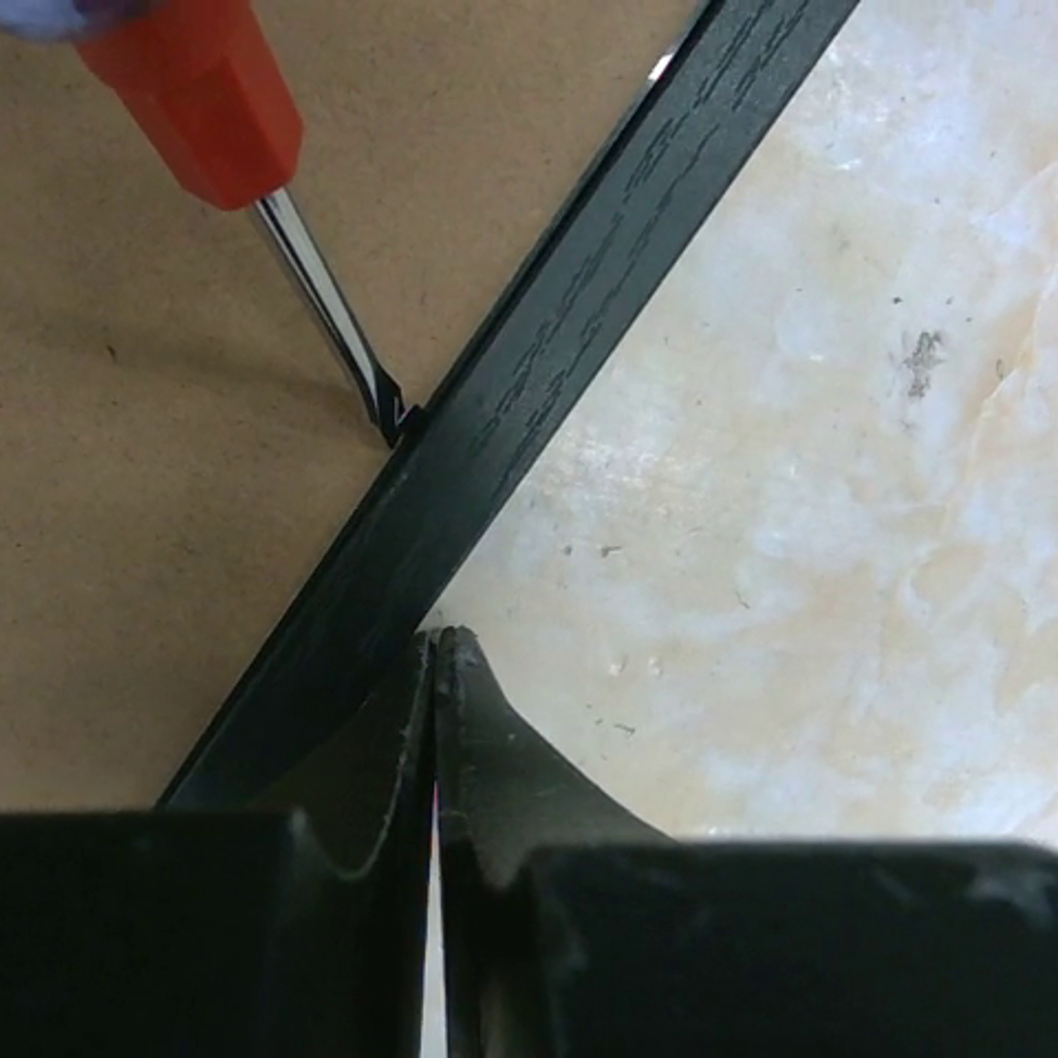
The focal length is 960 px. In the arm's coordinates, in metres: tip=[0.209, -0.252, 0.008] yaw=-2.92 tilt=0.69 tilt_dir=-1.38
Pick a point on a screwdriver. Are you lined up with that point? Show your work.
Screwdriver: at (179, 56)
Where the gripper would land if it went straight down: (432, 652)
Error right in the picture ~ -0.019 m
Error up in the picture ~ 0.066 m
Picture right, in the arm's axes = (cos(yaw), sin(yaw)) = (cos(-2.92), sin(-2.92)) = (-0.976, -0.220)
Picture up, in the arm's axes = (-sin(yaw), cos(yaw)) = (0.220, -0.976)
Move = error right * picture right + error up * picture up = -0.019 * (-0.976, -0.220) + 0.066 * (0.220, -0.976) = (0.033, -0.060) m
New position = tip + move = (0.209, -0.252) + (0.033, -0.060) = (0.242, -0.312) m
Distance to move = sqrt(0.033**2 + (-0.060)**2) = 0.068 m
Lined up (within 0.02 m)? 0.068 >= 0.02, so no
